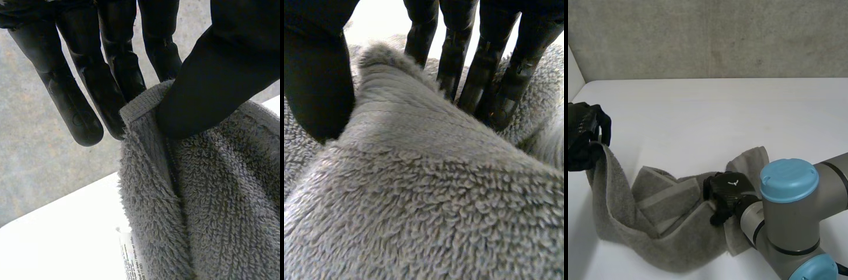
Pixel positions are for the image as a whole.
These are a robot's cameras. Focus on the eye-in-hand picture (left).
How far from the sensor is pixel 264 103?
92.3 cm

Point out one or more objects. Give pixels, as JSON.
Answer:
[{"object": "white care label", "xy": [127, 256]}]

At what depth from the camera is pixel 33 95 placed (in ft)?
2.239

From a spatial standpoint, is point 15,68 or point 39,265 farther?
point 15,68

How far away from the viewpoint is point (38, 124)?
27.40 inches

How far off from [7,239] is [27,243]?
0.098 m

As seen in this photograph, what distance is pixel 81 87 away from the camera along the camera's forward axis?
715 millimetres

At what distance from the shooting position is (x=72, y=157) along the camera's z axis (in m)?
0.738

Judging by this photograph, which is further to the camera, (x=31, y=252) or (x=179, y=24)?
(x=179, y=24)

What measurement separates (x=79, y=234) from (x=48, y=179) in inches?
11.09

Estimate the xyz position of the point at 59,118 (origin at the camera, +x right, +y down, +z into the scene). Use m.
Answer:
(-0.245, -0.065, 0.712)

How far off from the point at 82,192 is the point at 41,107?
0.937 feet

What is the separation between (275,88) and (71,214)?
93.1 cm

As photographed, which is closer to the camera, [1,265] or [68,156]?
[1,265]

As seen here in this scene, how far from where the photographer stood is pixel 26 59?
0.666m

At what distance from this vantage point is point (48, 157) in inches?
28.22

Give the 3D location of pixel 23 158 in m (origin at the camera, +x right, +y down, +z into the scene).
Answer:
(-0.348, 0.055, 0.695)

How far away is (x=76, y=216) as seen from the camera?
0.590m
